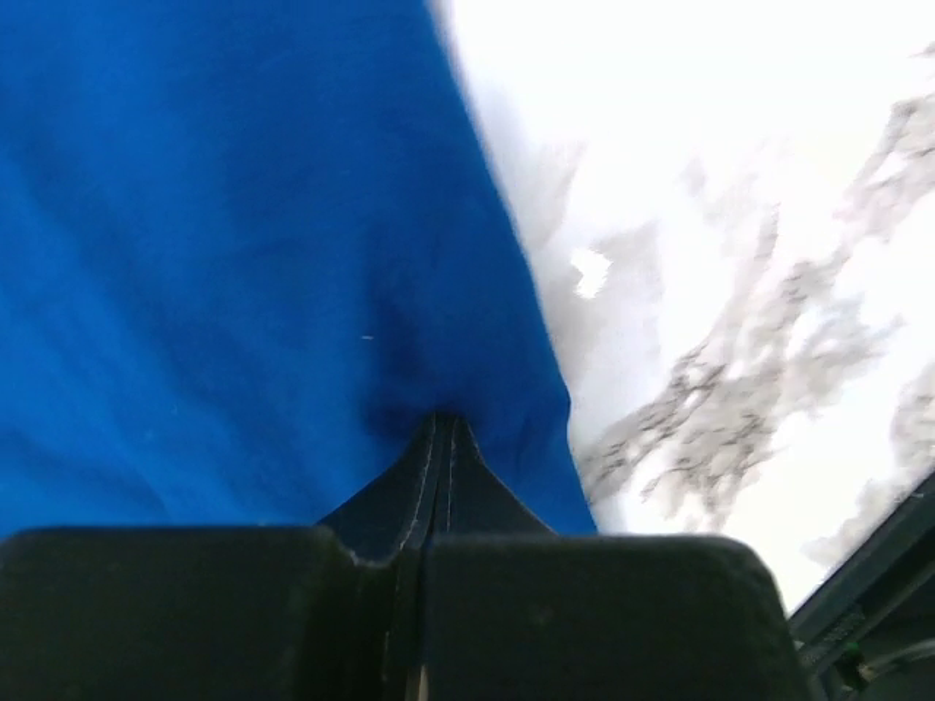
1. The gripper tips — how far from the blue cloth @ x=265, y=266 (cm)? Reply in plain English.
Something like 6.0 cm.
